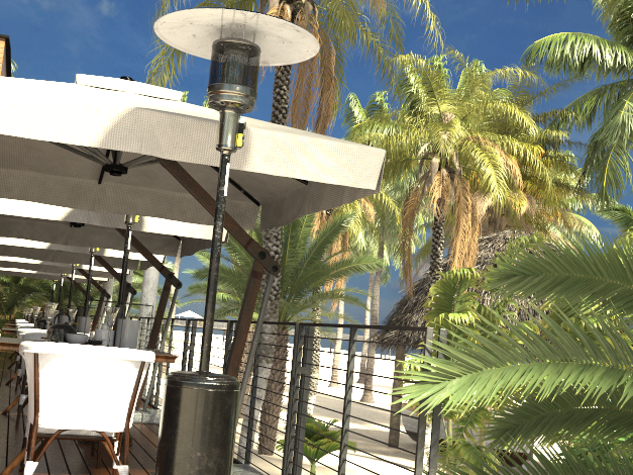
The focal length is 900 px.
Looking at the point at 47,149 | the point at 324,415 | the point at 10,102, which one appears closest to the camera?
the point at 10,102

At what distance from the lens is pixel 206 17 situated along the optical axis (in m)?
3.66

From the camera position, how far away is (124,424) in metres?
4.11

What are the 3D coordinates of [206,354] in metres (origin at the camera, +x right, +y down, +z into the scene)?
(-0.45, 0.47, 3.63)

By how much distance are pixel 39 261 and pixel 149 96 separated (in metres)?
9.19

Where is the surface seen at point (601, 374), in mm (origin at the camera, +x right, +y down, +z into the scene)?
(1102, 529, 3450)

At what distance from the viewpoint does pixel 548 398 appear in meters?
5.36

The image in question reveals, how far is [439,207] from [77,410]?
58.6 ft

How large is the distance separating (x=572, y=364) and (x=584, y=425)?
5.40 feet

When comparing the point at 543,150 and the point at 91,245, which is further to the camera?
the point at 543,150

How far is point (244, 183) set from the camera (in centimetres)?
630

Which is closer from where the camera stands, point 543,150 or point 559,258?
point 559,258

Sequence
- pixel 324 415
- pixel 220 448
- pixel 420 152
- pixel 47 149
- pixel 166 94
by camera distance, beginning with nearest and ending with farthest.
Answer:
pixel 220 448 < pixel 166 94 < pixel 47 149 < pixel 420 152 < pixel 324 415

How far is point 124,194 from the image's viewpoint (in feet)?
21.0

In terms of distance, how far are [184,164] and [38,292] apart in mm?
28139

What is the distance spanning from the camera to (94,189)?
6.35 meters

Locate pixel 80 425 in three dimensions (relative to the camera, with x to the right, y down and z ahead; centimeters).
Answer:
(-106, 84, 400)

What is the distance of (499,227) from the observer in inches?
1157

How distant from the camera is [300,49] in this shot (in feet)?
12.8

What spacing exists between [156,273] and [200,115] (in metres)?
17.8

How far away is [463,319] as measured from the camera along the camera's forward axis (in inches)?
481

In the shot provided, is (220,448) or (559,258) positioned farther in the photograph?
(559,258)

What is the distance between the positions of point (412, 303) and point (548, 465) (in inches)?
757
